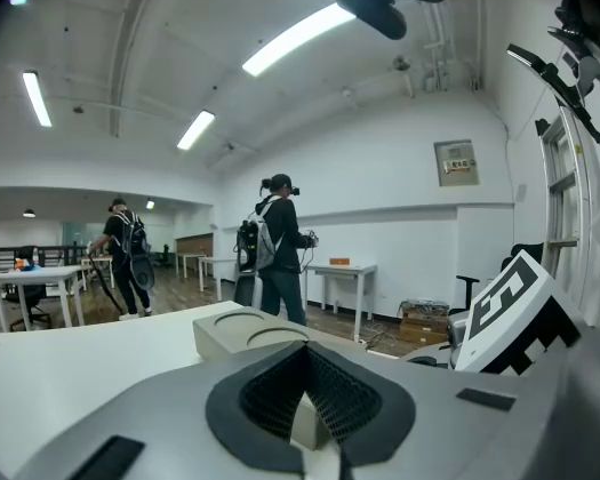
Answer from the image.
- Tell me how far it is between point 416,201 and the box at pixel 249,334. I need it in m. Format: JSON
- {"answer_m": 2.17}
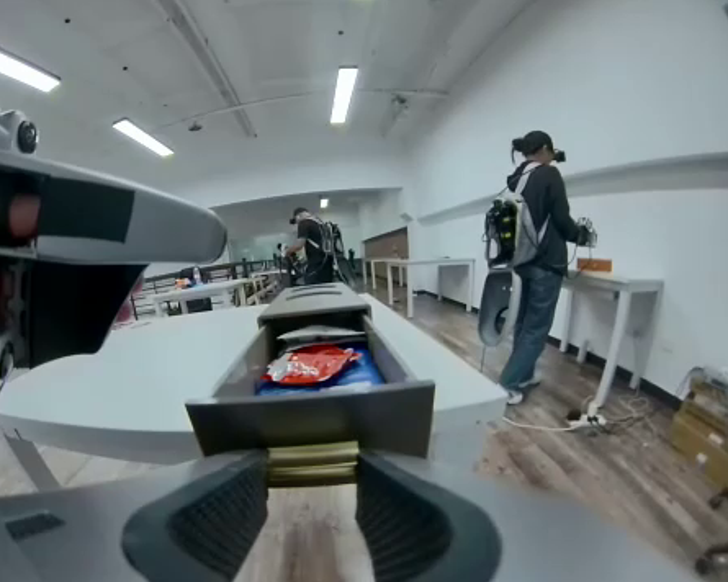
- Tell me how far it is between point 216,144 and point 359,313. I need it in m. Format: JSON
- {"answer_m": 5.18}
